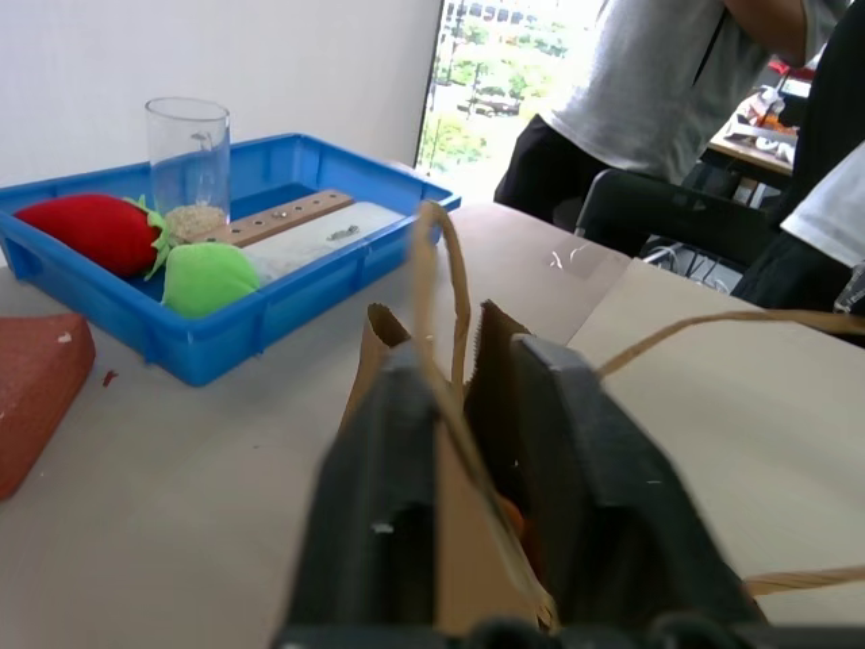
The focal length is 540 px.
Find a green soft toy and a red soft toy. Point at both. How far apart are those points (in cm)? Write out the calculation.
Green soft toy: at (208, 276), depth ≈ 36.5 cm
Red soft toy: at (106, 229), depth ≈ 38.9 cm
Gap in the image plane ≈ 9.5 cm
Depth gap = 38.9 - 36.5 = 2.4 cm
Total distance = √(gap in the image plane² + depth gap²) = √(9.5² + 2.4²) = 9.8 cm
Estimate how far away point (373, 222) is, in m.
0.537
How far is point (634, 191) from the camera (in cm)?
109.2
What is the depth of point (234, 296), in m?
0.366
